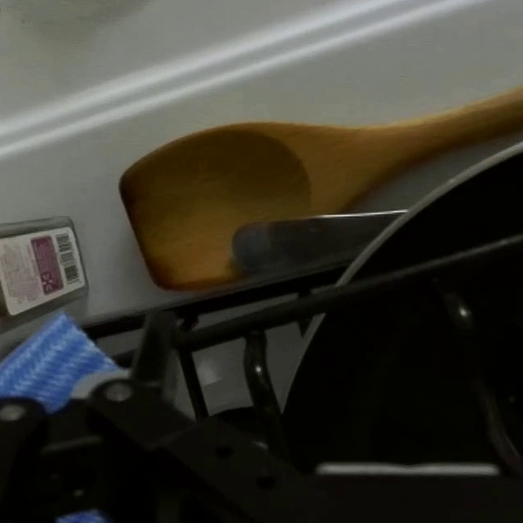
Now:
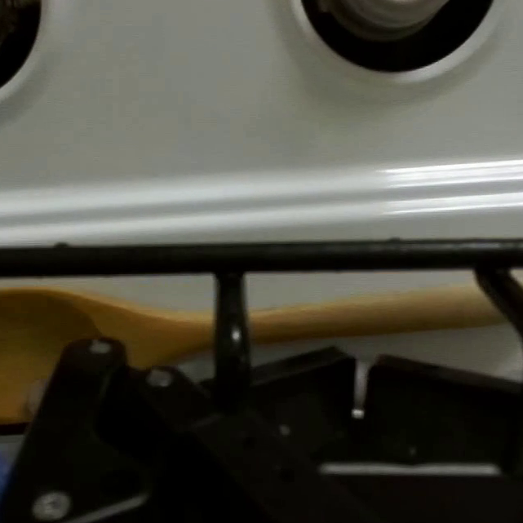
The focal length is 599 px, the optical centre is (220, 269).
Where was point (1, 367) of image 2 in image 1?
[198, 224]
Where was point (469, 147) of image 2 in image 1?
out of view
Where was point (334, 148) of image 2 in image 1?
out of view
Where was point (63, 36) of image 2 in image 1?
out of view
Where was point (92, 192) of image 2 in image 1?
[261, 33]
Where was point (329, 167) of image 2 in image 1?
out of view
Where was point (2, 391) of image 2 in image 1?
[204, 250]
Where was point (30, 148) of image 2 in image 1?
[190, 5]
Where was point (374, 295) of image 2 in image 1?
out of view
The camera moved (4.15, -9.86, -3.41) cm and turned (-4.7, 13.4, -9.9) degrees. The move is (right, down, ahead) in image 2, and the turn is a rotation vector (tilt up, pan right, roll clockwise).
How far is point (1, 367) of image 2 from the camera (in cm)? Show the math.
Same point in image 1: (198, 224)
Lens distortion: small
With the camera's turn undone = (198, 224) rotated by (4.7, -13.4, 9.9) degrees = (67, 156)
Shift in y = 156 - 367 = -211 px
Pixels from centre = 156 - 269 = -113 px
Depth = (focal length × move down - pixels from centre × move ahead) / shift = (599 × (-9.86) - (-113) × (-3.41)) / (-211) = (-5906.14 - 385.33) / (-211) = -6291.47 / (-211) = 29.8 cm
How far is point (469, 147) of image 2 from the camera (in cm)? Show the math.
Same point in image 1: out of view, so can't triangulate
Depth ≈ 31.2 cm
